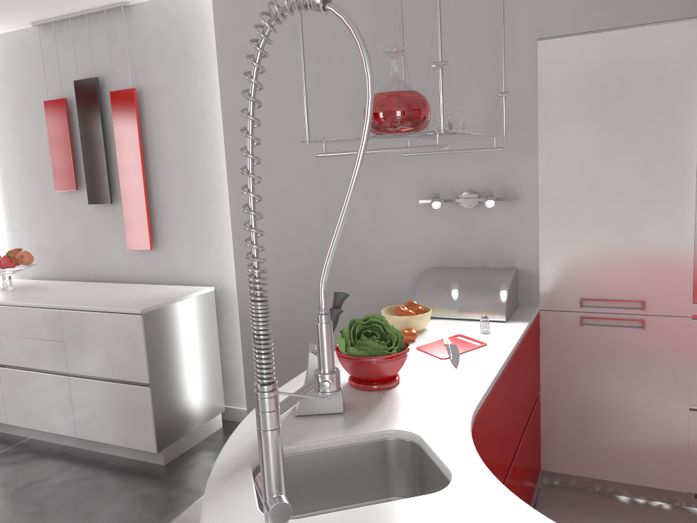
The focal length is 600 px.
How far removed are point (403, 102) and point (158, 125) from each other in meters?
2.39

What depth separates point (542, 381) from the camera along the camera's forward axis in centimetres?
277

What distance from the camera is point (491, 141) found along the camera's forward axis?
8.83 feet

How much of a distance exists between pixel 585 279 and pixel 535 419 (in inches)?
25.6

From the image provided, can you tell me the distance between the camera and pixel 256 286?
97 centimetres

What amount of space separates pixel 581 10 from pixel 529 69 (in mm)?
293

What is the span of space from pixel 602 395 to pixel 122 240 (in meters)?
3.04

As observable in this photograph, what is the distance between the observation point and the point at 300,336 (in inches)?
129

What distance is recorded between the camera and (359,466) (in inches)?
59.5

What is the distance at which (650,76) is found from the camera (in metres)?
2.39

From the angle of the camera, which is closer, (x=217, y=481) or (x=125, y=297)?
(x=217, y=481)

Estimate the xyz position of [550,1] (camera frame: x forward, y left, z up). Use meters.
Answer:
(2.50, -0.84, 1.08)

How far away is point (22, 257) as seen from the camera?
3.96 m

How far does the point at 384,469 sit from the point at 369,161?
5.74 ft

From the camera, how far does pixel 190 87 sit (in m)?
3.59

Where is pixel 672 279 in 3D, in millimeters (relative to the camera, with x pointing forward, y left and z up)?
(2472, -1328, -74)

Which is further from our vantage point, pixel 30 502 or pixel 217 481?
pixel 30 502

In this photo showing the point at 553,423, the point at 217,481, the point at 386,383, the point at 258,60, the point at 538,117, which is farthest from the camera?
the point at 553,423

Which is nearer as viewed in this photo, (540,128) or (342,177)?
(540,128)

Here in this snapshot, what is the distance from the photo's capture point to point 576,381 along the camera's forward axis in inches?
106

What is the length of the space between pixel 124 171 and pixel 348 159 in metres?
1.65

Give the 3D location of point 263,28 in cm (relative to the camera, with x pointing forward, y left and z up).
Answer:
(90, 13, 35)

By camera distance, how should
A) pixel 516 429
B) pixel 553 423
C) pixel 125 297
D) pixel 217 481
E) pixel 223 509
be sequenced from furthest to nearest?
pixel 125 297 → pixel 553 423 → pixel 516 429 → pixel 217 481 → pixel 223 509
